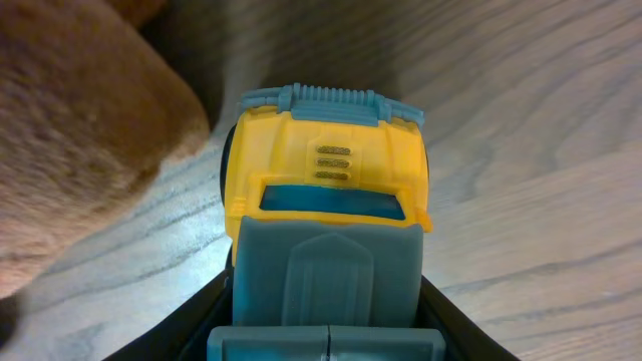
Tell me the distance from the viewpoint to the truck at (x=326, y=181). 3.2 inches
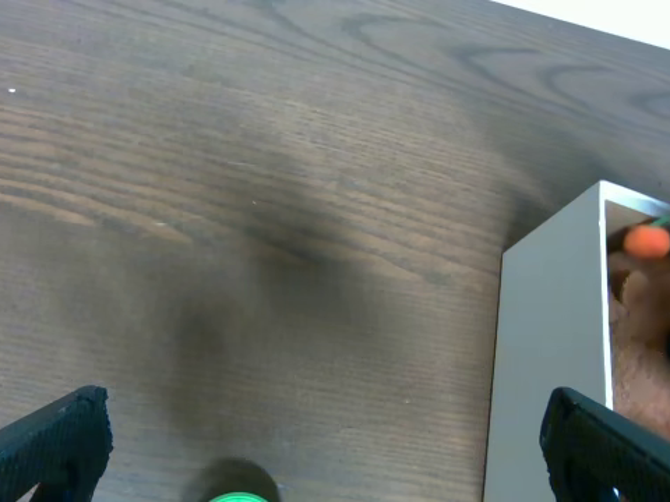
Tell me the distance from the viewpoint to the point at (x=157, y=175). 12.2 inches
